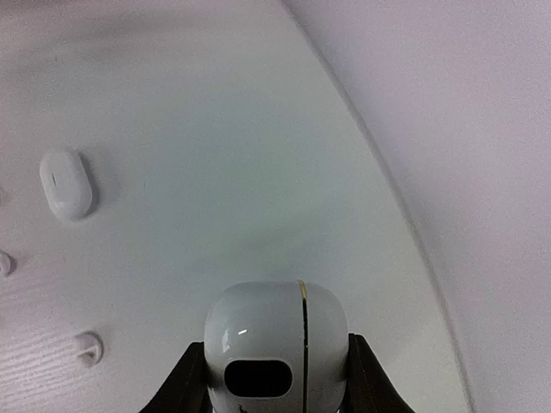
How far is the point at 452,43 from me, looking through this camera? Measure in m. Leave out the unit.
0.262
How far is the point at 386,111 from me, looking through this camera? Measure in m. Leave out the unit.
0.379
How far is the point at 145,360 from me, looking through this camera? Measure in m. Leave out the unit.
0.199
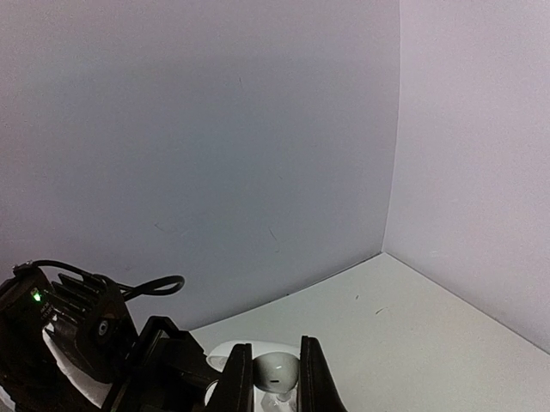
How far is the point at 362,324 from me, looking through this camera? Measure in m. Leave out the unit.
0.535
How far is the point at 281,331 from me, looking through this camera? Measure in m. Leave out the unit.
0.531
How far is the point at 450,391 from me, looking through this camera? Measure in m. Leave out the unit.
0.360
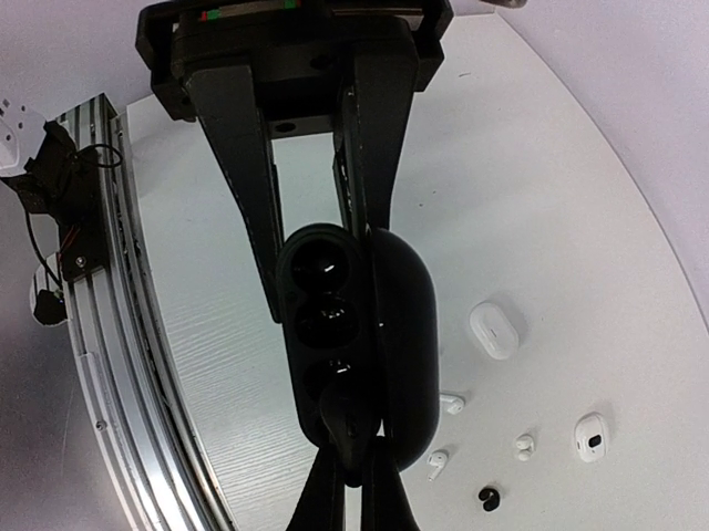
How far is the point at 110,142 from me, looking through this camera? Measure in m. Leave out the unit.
0.471
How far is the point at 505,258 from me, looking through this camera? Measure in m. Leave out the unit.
0.431
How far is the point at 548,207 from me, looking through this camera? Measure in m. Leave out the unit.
0.458
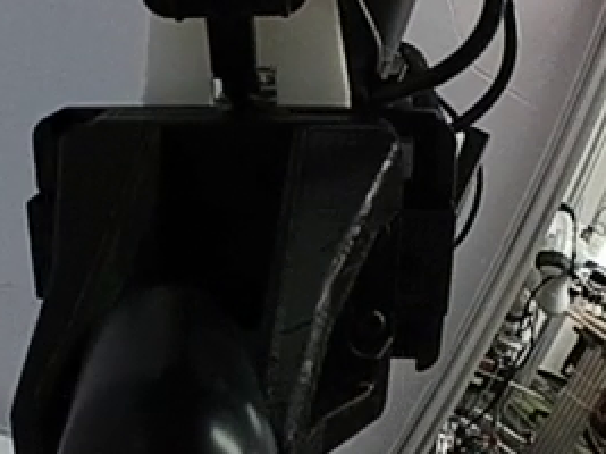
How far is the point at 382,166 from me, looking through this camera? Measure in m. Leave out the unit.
0.147
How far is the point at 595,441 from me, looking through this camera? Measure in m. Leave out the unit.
3.327
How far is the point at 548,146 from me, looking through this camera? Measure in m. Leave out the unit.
0.882
